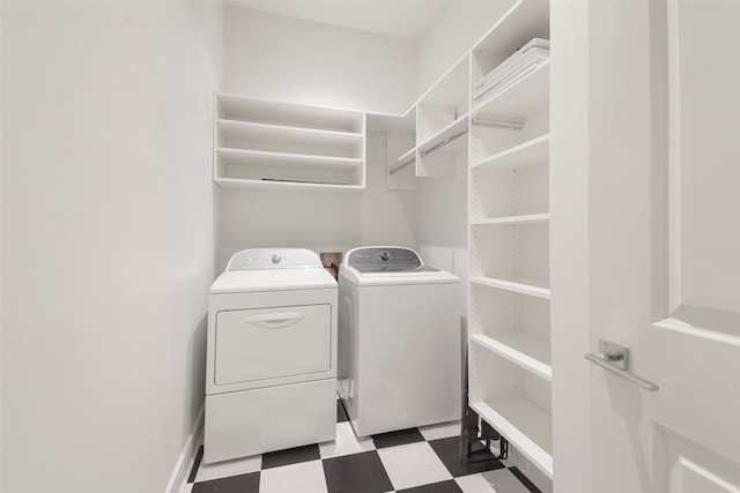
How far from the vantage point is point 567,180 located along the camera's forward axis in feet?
3.06

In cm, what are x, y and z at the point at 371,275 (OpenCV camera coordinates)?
(1, 18, 191)

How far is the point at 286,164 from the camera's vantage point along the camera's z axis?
2443 millimetres

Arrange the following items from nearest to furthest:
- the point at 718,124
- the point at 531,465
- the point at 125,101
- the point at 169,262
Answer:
the point at 718,124, the point at 125,101, the point at 169,262, the point at 531,465

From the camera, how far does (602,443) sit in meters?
0.67

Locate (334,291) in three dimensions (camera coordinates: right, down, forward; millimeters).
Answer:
(-206, 263, 1749)

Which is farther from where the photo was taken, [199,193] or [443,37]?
[443,37]

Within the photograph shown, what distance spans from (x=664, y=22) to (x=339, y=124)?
2.21 m

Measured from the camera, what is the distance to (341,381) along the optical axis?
85.7 inches

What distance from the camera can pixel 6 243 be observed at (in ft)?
1.74

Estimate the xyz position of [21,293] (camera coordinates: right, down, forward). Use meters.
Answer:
(-0.65, 0.09, 0.56)

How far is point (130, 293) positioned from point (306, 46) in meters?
2.49

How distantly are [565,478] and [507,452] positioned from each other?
2.82ft

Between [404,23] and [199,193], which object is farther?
[404,23]

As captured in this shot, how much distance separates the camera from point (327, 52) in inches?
103

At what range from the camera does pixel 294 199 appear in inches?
101

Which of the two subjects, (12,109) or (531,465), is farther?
(531,465)

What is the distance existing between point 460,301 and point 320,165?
1543 millimetres

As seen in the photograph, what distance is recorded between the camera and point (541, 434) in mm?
1261

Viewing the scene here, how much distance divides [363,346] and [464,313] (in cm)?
79

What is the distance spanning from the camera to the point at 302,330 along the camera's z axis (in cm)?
167

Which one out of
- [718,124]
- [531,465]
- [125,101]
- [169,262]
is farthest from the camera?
[531,465]

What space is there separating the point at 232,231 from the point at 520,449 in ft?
7.57
